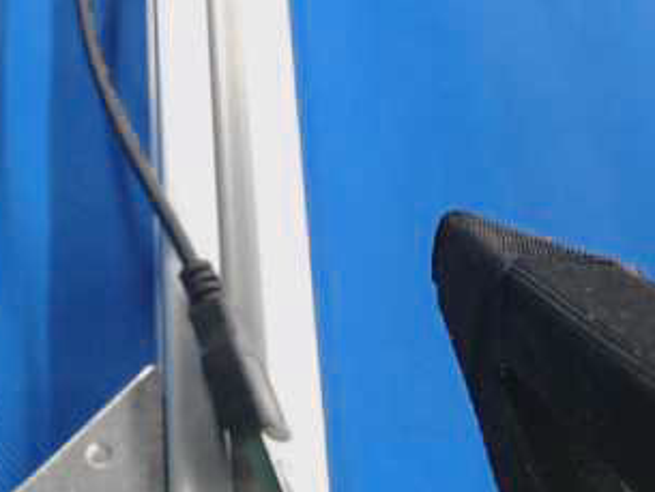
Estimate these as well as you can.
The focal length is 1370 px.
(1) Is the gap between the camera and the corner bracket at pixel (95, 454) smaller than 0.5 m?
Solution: yes
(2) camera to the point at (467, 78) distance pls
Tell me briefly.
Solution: Approximately 0.347 m.
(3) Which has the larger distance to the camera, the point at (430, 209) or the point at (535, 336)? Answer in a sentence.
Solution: That would be the point at (430, 209).
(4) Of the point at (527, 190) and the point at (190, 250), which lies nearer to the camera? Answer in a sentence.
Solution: The point at (190, 250) is nearer.
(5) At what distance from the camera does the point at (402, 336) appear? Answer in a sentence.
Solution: The camera is 0.309 m from the point at (402, 336).
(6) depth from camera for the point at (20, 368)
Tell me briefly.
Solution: Somewhere near 0.286 m.
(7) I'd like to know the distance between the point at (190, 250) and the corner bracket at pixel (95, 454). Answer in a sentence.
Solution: The distance is about 0.046 m.
